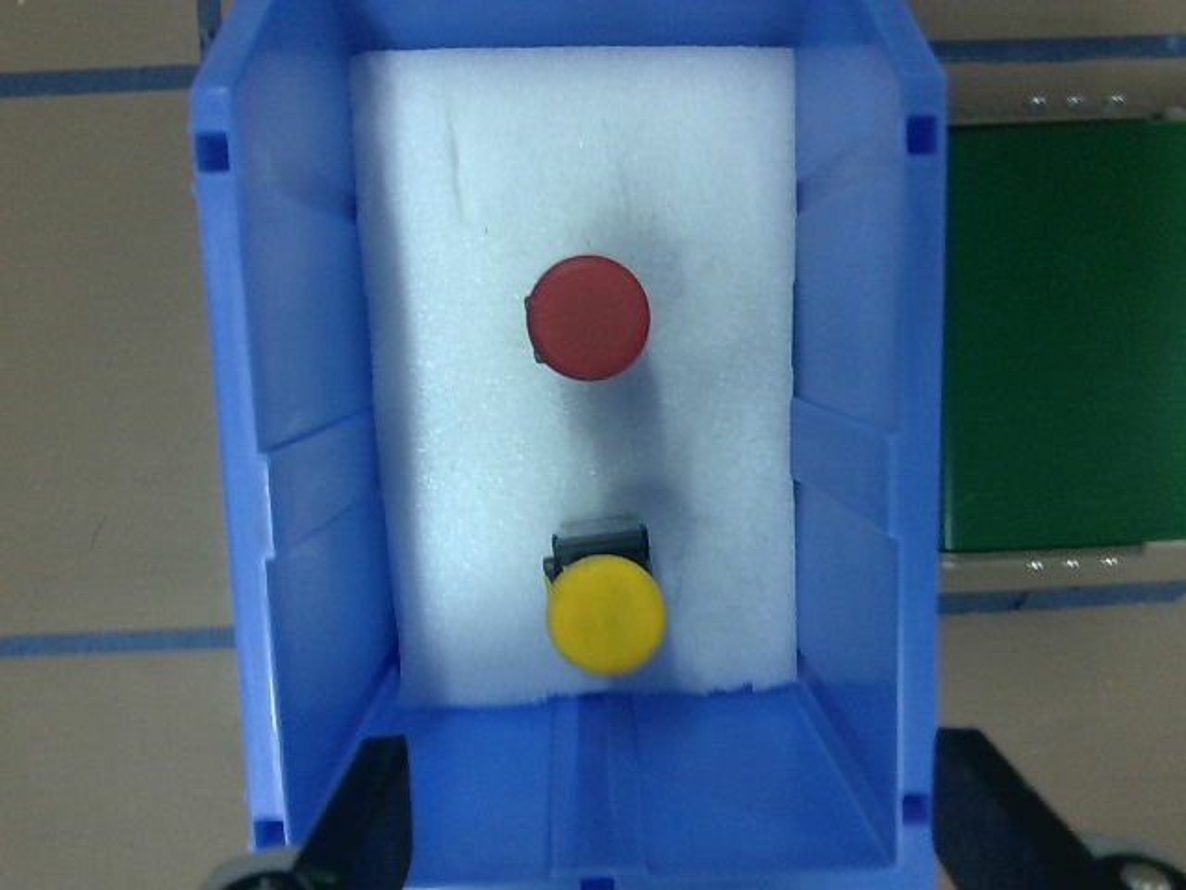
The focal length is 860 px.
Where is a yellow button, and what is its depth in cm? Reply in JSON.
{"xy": [606, 616], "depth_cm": 29.3}
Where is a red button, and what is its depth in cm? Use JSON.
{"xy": [586, 306], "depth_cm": 26.1}
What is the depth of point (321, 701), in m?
0.270
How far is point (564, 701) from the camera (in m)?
0.345
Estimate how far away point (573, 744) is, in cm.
32.1
